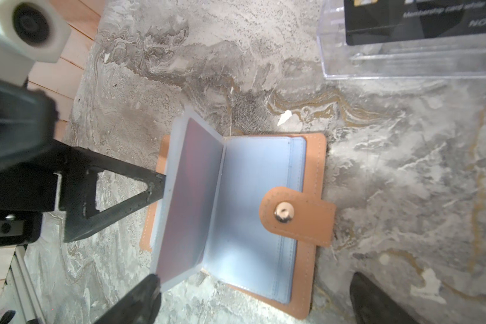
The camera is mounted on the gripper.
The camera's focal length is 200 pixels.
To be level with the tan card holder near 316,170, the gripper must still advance five centimetres.
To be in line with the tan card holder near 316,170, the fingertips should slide four centimetres right.
